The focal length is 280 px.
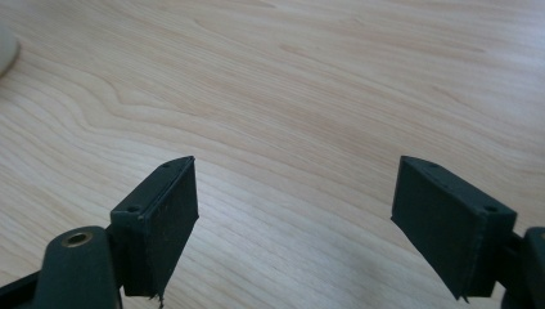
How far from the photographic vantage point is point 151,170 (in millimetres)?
163

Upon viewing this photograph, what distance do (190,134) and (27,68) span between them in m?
0.168

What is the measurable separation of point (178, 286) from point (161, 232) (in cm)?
6.9

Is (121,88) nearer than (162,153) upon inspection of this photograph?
No

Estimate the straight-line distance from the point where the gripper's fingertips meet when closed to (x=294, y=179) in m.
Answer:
0.042

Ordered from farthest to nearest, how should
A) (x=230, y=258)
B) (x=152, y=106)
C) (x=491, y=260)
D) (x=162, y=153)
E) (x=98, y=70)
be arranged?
(x=98, y=70), (x=152, y=106), (x=162, y=153), (x=230, y=258), (x=491, y=260)

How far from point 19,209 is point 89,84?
4.00 inches

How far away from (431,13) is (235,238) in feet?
0.804

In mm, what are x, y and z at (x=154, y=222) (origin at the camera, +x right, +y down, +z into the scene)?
(-28, 16, 67)

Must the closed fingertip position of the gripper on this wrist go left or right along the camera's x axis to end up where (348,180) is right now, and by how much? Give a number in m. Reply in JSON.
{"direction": "right", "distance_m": 0.033}

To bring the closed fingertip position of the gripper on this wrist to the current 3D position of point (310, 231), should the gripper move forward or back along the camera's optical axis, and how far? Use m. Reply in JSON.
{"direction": "forward", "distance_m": 0.024}

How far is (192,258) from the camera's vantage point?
132mm

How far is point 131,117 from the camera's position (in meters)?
0.188

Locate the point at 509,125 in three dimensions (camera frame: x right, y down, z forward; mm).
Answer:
(141, -17, 164)

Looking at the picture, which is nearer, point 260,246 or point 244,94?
point 260,246

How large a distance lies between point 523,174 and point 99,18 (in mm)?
353

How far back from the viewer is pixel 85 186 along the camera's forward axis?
0.523ft

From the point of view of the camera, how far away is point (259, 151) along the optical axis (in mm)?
165

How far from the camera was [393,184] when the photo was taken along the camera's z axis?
0.484ft

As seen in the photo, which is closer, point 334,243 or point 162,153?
point 334,243

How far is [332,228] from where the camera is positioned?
0.136 m

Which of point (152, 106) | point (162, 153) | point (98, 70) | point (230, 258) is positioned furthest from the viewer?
point (98, 70)

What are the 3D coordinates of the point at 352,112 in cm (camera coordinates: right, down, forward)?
(5.2, -2.6, 17.8)

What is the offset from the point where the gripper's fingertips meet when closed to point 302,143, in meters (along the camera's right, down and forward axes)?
(0.009, -0.013, 0.054)

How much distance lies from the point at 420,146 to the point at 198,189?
12.9cm

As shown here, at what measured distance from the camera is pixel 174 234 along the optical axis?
3.07 inches

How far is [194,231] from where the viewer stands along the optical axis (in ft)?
0.459
